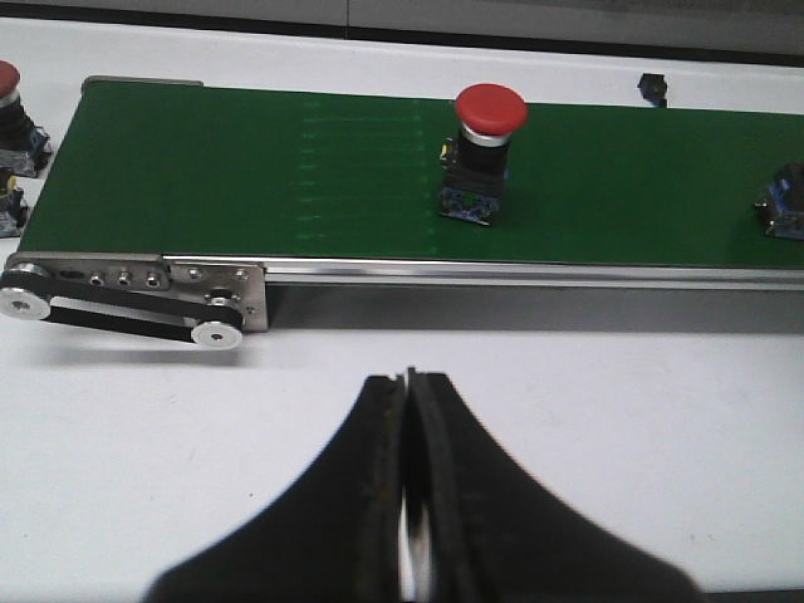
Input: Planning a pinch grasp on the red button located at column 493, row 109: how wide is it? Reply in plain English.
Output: I'd estimate 38 mm.
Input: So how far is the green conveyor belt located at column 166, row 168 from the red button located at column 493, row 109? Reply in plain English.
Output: roughly 197 mm
